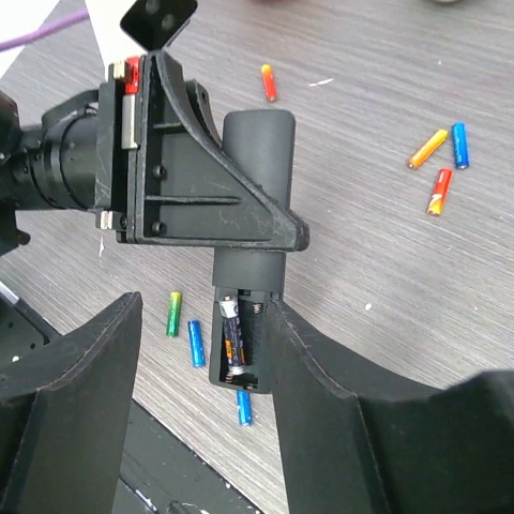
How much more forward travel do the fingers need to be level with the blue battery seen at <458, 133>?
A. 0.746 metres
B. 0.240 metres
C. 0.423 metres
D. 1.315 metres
B.
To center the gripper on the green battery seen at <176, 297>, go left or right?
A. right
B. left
B.
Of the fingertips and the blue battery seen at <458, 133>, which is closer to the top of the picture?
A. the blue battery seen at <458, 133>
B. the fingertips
A.
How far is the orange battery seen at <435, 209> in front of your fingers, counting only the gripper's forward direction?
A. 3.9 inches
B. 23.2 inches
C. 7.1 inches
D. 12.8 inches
C.
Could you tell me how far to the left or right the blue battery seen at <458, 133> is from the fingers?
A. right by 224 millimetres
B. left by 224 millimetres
A.
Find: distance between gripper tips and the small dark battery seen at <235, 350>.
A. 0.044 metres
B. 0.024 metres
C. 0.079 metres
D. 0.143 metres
C.
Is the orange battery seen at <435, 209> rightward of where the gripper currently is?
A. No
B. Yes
B.
